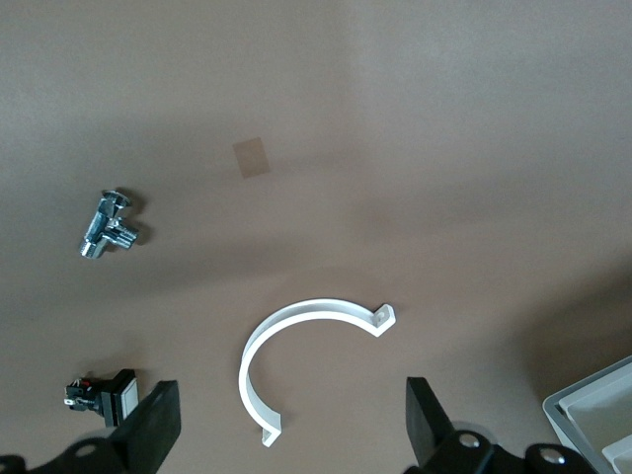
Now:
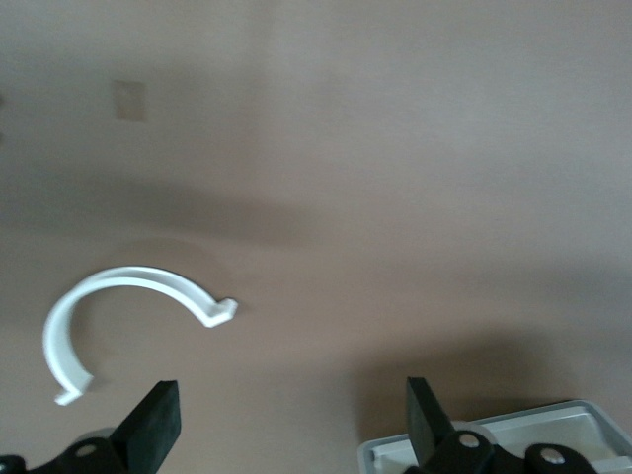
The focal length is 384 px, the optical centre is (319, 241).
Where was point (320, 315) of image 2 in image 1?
[471, 291]
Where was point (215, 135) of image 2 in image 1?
[333, 160]
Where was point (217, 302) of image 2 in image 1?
[375, 312]
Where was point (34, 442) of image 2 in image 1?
out of view
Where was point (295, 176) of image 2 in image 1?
[414, 170]
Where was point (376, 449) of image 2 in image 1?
[560, 403]
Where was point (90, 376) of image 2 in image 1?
[280, 414]
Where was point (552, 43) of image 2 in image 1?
out of view
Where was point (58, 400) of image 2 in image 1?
[265, 443]
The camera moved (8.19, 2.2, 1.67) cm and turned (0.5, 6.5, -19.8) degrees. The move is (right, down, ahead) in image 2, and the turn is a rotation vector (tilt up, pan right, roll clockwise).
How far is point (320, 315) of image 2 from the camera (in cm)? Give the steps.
In image 1: (471, 291)
Lens distortion: small
Corrected for the turn = (471, 291) rotated by (-0.5, -6.5, 19.8) degrees = (398, 332)
Parallax in x = 398 - 320 = 78 px
Pixels from centre = 398 - 319 = 79 px
Depth = (focal length * move right - pixels from centre * move ahead) / parallax = (384 * 8.19 - 79 * 1.67) / 78 = (3144.96 - 131.93) / 78 = 3013.03 / 78 = 38.6 cm
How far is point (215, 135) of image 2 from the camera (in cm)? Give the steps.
In image 1: (333, 160)
Lens distortion: small
Corrected for the turn = (333, 160) rotated by (-0.5, -6.5, 19.8) degrees = (316, 166)
Parallax in x = 316 - 215 = 101 px
Pixels from centre = 316 - 319 = -3 px
Depth = (focal length * move right - pixels from centre * move ahead) / parallax = (384 * 8.19 - (-3) * 1.67) / 101 = (3144.96 - (-5.01)) / 101 = 3149.97 / 101 = 31.2 cm
